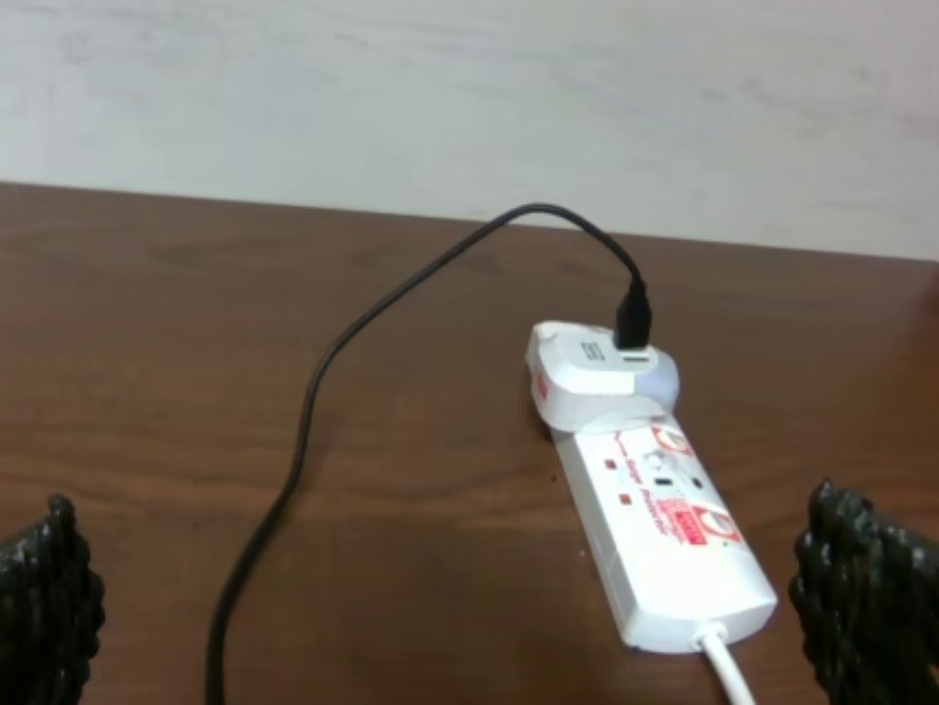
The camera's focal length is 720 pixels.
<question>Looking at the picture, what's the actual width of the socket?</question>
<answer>2.4 inches</answer>
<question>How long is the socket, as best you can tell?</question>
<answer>5.8 inches</answer>
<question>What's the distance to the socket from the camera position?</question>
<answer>12.1 inches</answer>
